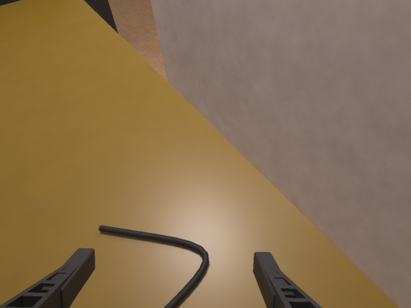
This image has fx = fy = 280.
### Depth of the surface at (x=53, y=288) from the viewer?
Approximately 11.2 cm.

### The surface at (x=177, y=38) closer than 190 cm to the lens? Return a boolean.
True

### The surface at (x=105, y=239) is how far from the camera?
Approximately 30.7 cm.

### Please compare the surface at (x=352, y=103) and the surface at (x=185, y=229) and say which is nearer to the camera.
The surface at (x=185, y=229).

